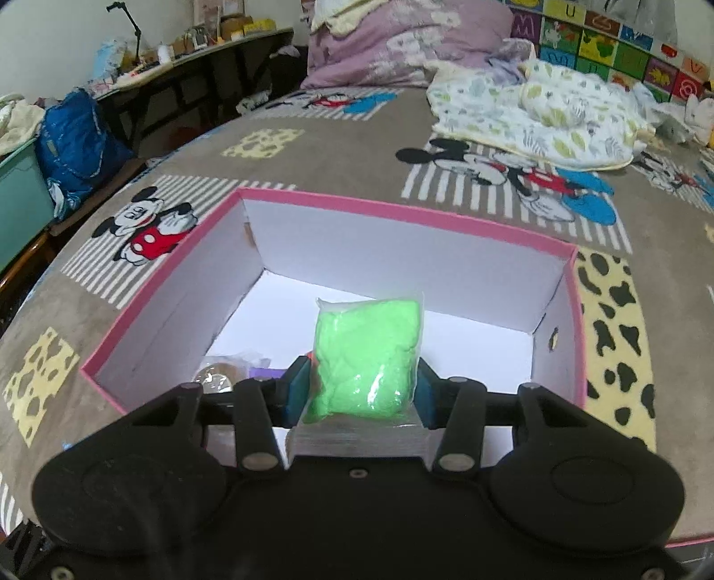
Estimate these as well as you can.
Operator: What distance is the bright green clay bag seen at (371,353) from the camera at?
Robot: 12.2 centimeters
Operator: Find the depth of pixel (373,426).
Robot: 11.0 centimeters
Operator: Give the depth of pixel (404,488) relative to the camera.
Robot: 5.1 centimeters
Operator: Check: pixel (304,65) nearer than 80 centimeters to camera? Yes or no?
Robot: No
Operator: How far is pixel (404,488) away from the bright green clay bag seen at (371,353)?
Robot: 7.2 centimeters
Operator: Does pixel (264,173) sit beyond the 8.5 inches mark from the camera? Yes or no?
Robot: Yes
